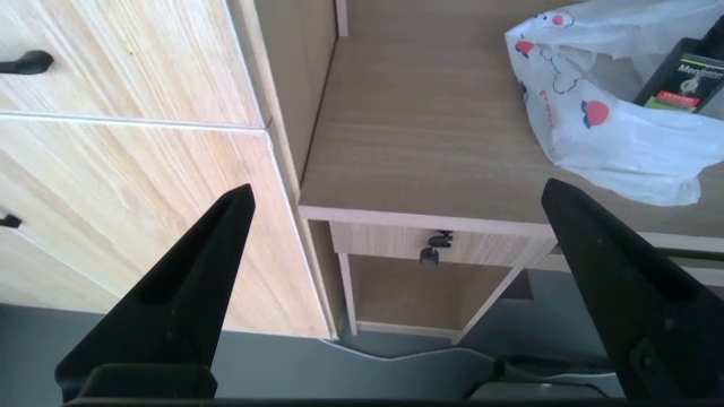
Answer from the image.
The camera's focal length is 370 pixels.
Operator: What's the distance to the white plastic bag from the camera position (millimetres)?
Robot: 363 mm
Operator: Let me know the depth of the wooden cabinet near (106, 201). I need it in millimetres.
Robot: 457 mm
